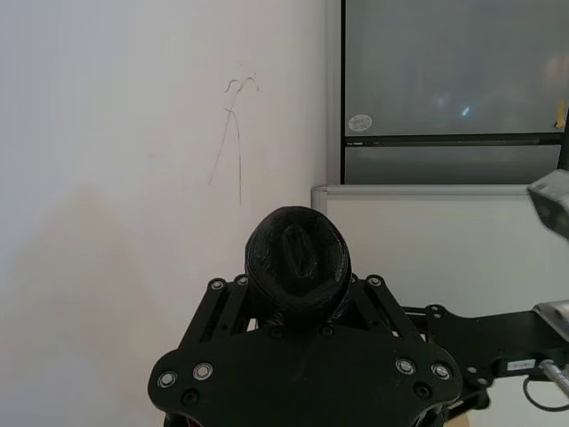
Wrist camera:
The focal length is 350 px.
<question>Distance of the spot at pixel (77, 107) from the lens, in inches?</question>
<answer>7.9 inches.</answer>
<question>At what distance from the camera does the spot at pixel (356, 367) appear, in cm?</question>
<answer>10.4 centimeters.</answer>
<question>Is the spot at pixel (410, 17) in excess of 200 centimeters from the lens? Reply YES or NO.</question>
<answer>NO.</answer>
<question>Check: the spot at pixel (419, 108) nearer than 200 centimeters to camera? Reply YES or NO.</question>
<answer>YES.</answer>
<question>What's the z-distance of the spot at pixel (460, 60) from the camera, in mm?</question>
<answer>1077 millimeters.</answer>
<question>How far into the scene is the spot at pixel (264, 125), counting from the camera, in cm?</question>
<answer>52.6 centimeters.</answer>
